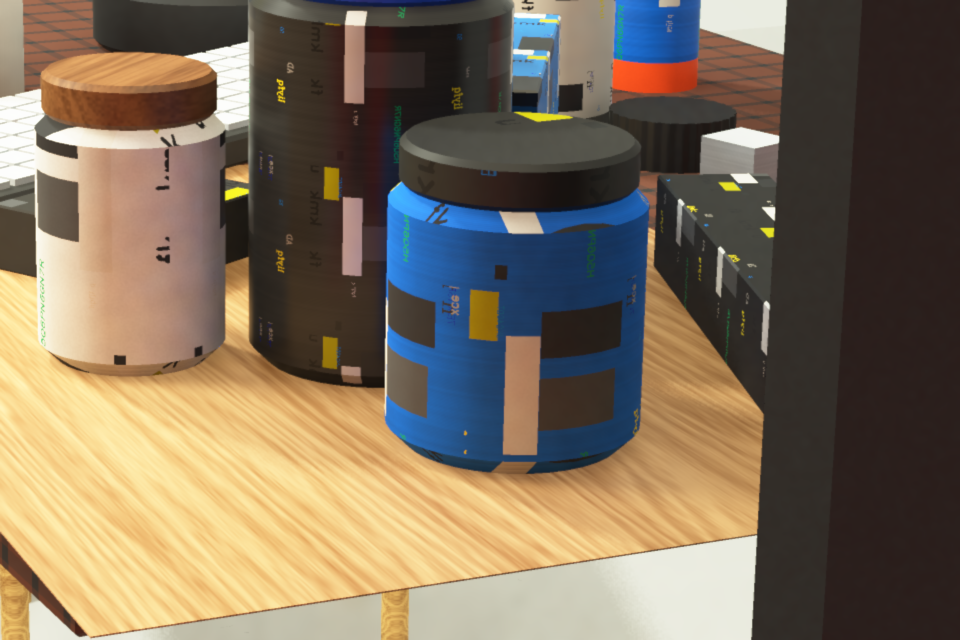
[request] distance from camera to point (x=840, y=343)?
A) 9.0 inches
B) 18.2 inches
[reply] B) 18.2 inches
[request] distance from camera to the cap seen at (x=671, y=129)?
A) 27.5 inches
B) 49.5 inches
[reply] B) 49.5 inches
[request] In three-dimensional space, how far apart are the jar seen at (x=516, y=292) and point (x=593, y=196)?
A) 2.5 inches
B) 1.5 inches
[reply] B) 1.5 inches
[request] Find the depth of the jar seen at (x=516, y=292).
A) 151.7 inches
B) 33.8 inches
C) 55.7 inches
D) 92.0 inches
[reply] B) 33.8 inches
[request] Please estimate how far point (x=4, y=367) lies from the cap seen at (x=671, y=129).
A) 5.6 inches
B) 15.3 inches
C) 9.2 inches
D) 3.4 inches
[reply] B) 15.3 inches
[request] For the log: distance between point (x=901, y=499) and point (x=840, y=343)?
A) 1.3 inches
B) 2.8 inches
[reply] A) 1.3 inches
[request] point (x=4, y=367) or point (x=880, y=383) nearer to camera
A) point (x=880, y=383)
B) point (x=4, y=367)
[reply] A) point (x=880, y=383)
